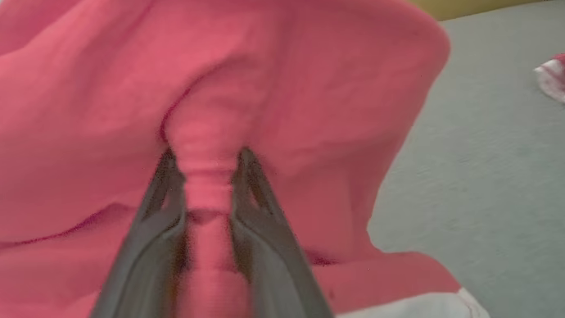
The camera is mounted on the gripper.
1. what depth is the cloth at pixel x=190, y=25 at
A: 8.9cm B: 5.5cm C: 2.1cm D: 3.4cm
A: 8.9cm
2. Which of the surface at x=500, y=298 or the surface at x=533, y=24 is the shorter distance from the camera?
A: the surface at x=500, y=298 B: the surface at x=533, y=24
A: the surface at x=500, y=298
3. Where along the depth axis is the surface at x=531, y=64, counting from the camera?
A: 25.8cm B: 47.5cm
B: 47.5cm
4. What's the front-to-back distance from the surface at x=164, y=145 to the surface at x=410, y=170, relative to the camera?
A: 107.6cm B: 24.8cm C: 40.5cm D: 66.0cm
B: 24.8cm
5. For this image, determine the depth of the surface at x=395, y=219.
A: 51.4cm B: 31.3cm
B: 31.3cm
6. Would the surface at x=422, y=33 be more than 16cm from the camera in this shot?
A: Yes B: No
B: No
